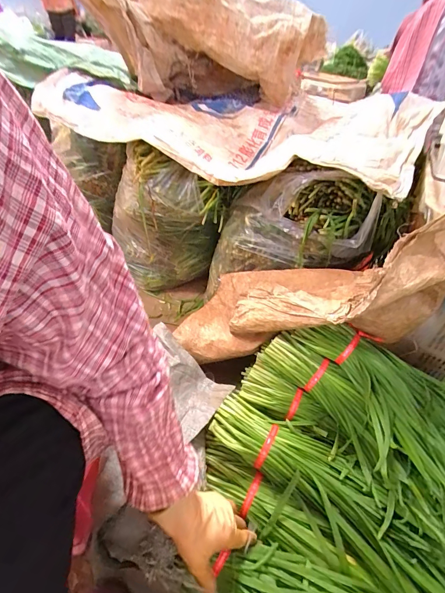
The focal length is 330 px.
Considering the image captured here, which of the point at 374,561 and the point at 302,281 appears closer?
the point at 374,561

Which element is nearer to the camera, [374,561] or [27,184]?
[27,184]

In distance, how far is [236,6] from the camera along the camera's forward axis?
74.4 centimetres

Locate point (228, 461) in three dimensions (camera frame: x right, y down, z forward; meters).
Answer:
(0.010, 0.286, 0.564)

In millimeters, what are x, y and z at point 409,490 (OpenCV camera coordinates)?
(287, 300, 504)

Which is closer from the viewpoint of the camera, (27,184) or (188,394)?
(27,184)

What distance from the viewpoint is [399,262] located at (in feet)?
1.688

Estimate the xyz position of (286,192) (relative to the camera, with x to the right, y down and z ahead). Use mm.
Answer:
(117, -192, 617)

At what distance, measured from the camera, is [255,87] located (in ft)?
2.887

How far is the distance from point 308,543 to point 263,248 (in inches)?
21.23

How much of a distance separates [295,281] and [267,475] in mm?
364

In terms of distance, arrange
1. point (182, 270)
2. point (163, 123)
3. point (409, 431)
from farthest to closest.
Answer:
1. point (182, 270)
2. point (163, 123)
3. point (409, 431)

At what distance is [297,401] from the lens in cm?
64.2

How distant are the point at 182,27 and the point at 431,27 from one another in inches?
40.42

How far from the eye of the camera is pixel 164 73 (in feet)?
2.817

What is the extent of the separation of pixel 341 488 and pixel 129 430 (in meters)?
0.360

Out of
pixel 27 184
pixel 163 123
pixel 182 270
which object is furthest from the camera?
pixel 182 270

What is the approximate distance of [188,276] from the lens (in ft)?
3.417

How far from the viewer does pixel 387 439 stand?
509 millimetres

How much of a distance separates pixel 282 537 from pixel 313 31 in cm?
97.4

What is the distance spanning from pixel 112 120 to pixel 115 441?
2.374 feet

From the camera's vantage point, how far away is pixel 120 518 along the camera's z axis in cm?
42.5

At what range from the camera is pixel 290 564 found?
463mm
